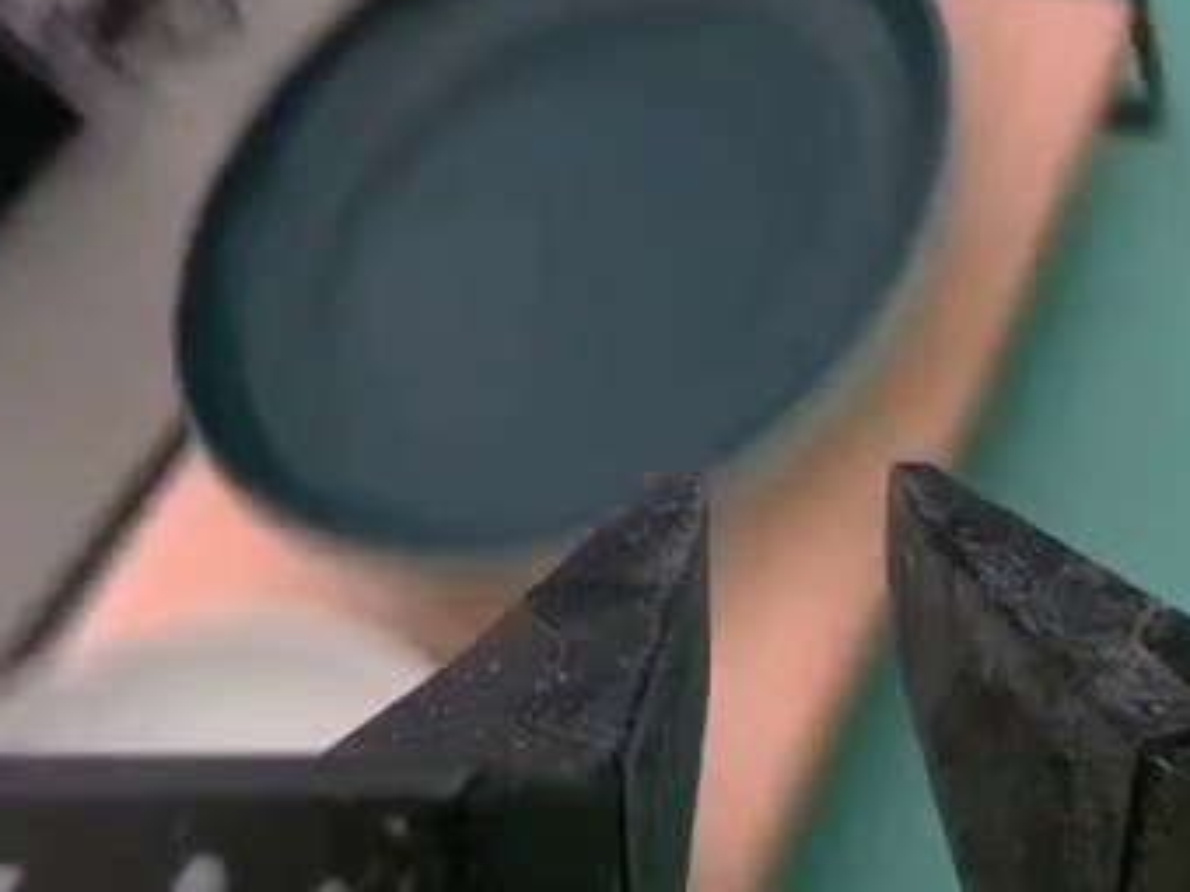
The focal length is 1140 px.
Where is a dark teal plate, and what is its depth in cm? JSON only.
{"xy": [554, 236], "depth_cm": 28.9}
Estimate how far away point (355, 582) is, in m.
0.278
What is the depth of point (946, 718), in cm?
8.8
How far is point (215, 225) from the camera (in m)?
0.304
